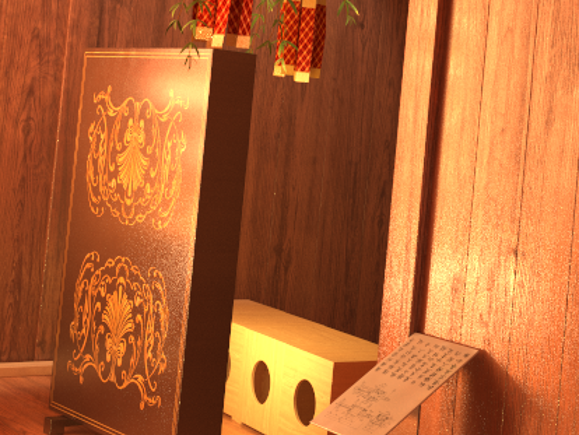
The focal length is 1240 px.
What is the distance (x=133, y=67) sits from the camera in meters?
3.99

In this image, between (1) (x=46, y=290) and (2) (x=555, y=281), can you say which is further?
(1) (x=46, y=290)

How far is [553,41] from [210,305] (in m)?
1.43

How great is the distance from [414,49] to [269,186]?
2599 mm

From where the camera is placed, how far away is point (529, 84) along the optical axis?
279 cm

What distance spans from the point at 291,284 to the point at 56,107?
53.7 inches

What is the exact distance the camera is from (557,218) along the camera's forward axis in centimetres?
270

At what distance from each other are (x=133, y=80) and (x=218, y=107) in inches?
17.7

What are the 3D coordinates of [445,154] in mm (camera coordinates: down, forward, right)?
(-154, 3046, 383)

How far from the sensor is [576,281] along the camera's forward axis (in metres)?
2.64

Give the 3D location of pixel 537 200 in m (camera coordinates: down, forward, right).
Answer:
(-0.03, 2.76, 0.56)

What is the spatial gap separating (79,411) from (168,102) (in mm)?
1065

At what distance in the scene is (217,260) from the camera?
3703 mm

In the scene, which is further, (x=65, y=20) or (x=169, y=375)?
(x=65, y=20)

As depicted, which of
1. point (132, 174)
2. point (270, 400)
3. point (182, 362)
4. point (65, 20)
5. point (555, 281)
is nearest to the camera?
point (555, 281)

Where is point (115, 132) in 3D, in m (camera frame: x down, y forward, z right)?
(-0.28, 4.06, -0.54)

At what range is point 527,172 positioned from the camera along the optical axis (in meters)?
2.78

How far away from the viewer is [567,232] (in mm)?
2670

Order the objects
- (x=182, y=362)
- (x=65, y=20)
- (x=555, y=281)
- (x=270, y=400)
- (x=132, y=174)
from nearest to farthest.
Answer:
(x=555, y=281)
(x=182, y=362)
(x=132, y=174)
(x=270, y=400)
(x=65, y=20)

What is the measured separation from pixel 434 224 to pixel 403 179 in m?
0.15

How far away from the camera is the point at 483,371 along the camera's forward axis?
2900 mm

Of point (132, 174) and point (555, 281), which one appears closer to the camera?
point (555, 281)

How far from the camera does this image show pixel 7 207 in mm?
5089
